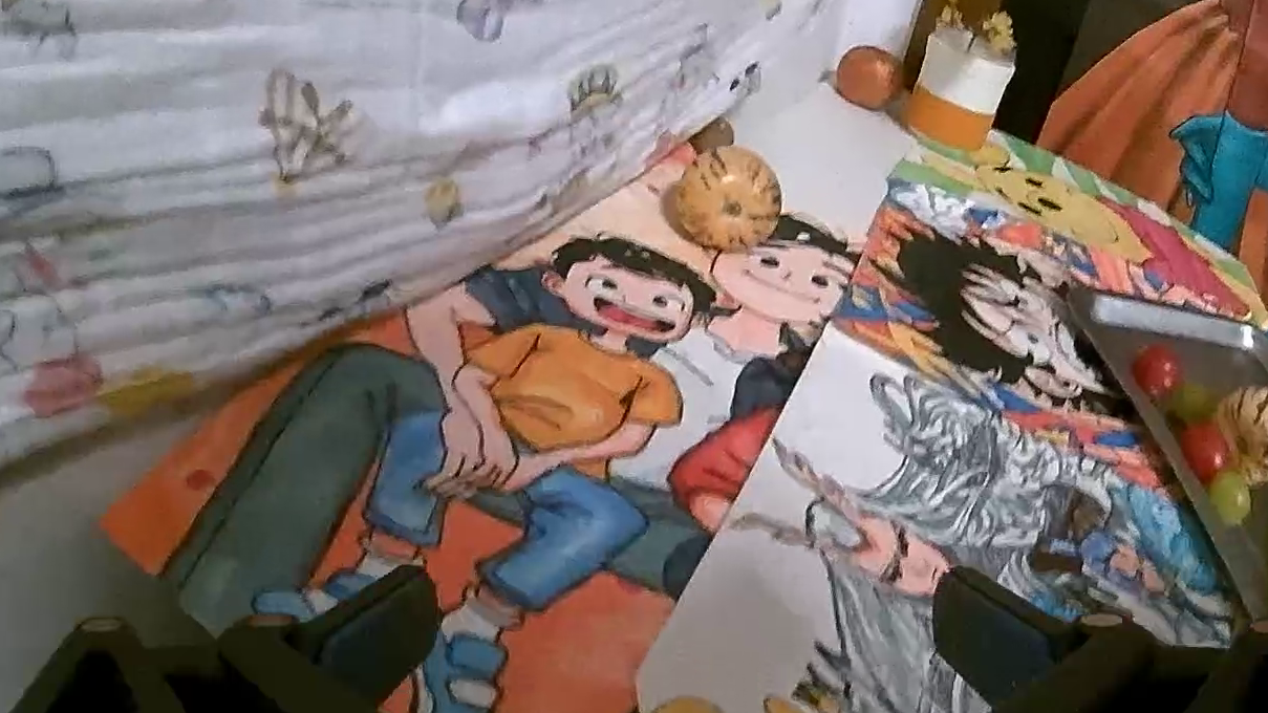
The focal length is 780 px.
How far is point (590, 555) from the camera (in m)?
0.221
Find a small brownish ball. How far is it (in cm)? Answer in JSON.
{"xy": [727, 199], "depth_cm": 36.8}
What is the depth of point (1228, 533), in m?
0.282
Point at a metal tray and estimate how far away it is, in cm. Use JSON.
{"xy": [1123, 323], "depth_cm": 44.6}
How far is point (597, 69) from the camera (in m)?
0.276
